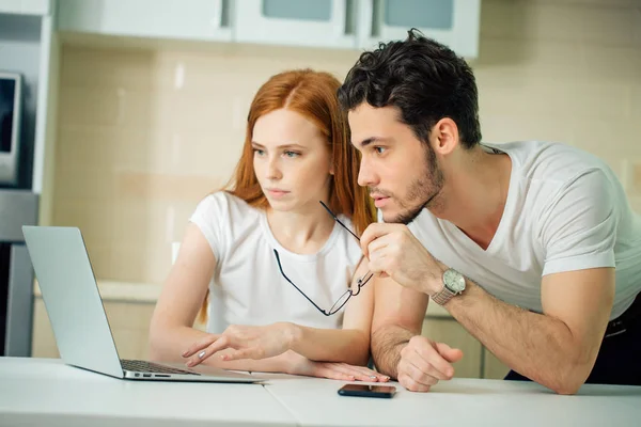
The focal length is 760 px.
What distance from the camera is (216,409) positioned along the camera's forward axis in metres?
0.86

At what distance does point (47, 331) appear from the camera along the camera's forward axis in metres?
2.39

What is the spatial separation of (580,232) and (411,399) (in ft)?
1.66

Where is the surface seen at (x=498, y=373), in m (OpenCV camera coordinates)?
(0.57, 0.51, 2.45)

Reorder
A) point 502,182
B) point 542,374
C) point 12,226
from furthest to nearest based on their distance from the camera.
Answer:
point 12,226 > point 502,182 > point 542,374

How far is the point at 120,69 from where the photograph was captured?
116 inches

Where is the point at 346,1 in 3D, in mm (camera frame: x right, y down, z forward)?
(91, -734, 2645)

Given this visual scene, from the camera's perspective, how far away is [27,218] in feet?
7.93

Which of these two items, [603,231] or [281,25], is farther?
[281,25]

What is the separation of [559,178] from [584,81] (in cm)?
184

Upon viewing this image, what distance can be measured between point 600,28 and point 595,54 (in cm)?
11

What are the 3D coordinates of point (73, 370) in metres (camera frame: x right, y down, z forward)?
(-0.38, 0.24, 1.18)

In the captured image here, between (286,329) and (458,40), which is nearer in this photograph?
(286,329)

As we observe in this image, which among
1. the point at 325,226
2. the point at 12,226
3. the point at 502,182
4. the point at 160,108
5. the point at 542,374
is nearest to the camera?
the point at 542,374

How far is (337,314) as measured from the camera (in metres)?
1.80

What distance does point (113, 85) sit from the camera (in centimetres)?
294

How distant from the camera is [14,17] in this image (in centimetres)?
251

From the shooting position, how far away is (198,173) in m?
2.98

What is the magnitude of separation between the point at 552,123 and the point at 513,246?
168 cm

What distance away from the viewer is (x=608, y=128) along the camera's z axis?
3090 mm

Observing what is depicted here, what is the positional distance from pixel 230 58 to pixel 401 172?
1631 millimetres

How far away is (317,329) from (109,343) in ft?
1.63

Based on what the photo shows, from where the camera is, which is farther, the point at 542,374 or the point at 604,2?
the point at 604,2
